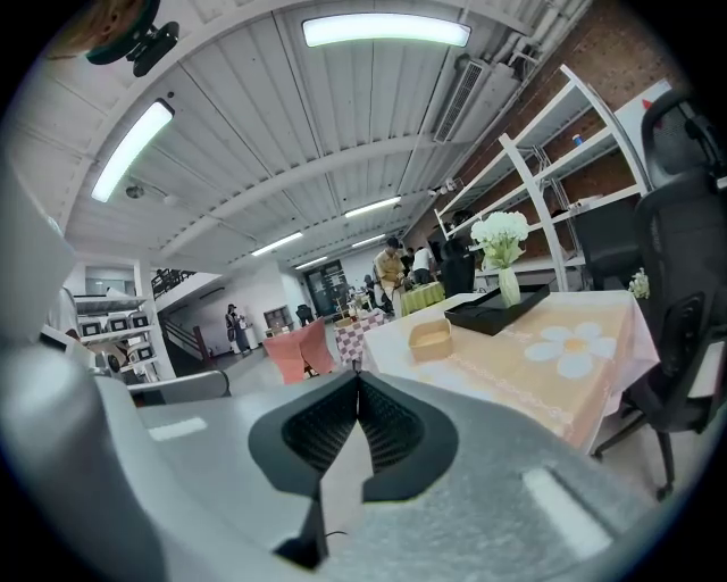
* **viewer distance to the container at (x=431, y=338) (meters):** 0.49
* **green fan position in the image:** No green fan in view.
* **pixel (x=490, y=226) vs pixel (x=332, y=148) closest:** pixel (x=490, y=226)
